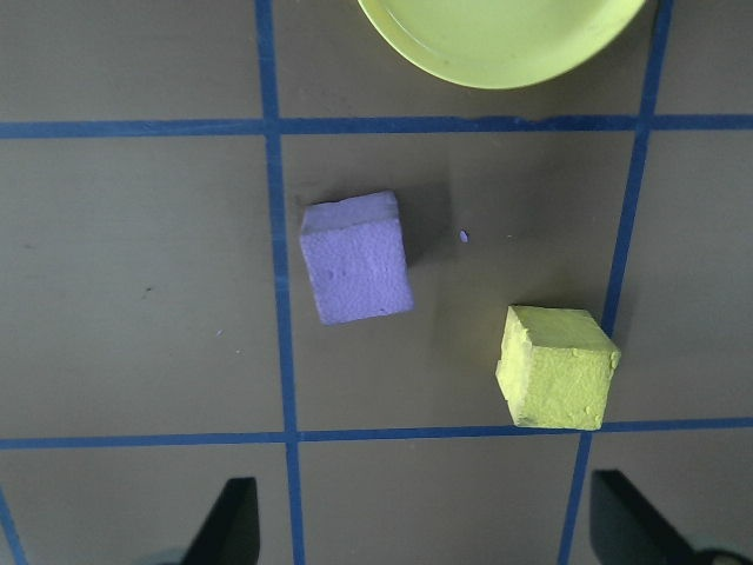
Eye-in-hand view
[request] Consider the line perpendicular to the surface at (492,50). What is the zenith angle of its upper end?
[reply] 22 degrees
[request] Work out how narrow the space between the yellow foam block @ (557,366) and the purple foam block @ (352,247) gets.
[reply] 7.5 cm
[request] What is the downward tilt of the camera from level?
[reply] 66 degrees
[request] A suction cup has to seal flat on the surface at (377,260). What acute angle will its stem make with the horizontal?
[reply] 83 degrees
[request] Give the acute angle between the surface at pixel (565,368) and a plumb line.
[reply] 86 degrees
